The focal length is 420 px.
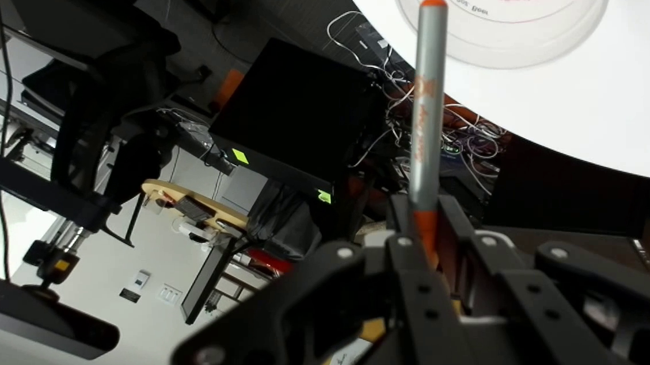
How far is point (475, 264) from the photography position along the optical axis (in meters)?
0.119

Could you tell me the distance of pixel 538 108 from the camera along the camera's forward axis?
0.390m

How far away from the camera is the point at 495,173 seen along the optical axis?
2141 mm

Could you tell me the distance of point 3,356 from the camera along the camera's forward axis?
362.1cm

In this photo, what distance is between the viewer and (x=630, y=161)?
40.0cm

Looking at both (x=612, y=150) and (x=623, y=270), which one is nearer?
(x=623, y=270)

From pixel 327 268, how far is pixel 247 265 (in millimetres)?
2830

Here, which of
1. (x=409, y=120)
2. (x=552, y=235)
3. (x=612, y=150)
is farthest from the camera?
(x=409, y=120)

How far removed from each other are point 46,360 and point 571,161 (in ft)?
13.945

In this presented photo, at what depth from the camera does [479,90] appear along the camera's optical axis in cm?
40.5

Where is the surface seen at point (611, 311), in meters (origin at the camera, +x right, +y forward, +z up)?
(0.076, 0.109, -0.034)

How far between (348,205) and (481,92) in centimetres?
223.7

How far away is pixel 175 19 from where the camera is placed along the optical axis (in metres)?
2.129

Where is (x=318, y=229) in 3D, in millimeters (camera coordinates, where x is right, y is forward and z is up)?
(-34, 2168, -238)

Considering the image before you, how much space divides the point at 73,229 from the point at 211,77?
2275 mm

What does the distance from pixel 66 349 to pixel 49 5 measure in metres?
1.069

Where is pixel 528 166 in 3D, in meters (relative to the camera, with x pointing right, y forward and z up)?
(0.716, 1.457, 0.055)

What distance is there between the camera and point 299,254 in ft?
6.673

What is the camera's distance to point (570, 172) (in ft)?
4.365

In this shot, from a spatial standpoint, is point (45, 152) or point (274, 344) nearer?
point (274, 344)

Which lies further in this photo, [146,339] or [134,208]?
[146,339]

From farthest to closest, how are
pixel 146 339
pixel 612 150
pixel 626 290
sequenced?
pixel 146 339
pixel 612 150
pixel 626 290

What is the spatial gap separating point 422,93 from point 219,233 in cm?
227.2
